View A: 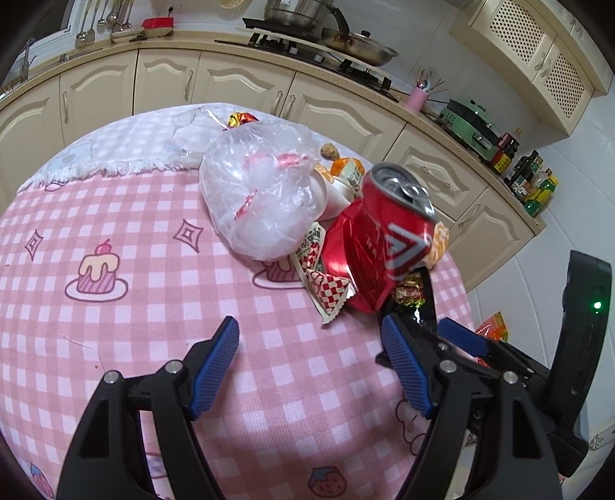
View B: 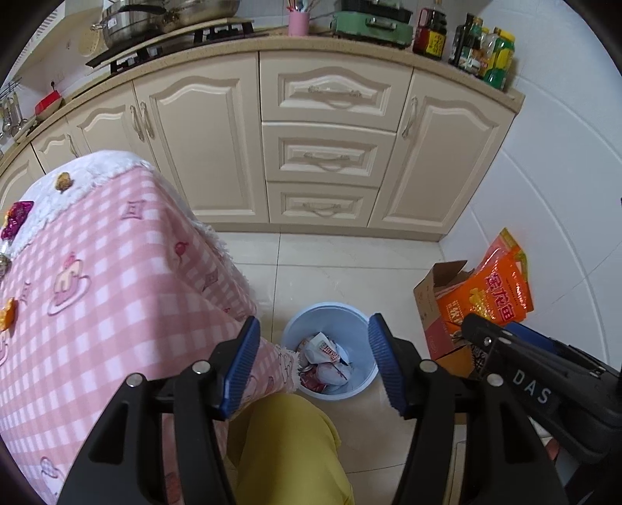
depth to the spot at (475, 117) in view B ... 52.8 cm
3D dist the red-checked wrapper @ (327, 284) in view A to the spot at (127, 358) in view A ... 13.8 cm
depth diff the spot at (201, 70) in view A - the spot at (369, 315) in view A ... 45.1 cm
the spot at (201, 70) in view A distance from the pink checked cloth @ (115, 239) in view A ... 90.7 cm
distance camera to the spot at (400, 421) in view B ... 65.8 cm
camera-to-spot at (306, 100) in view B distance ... 55.4 cm
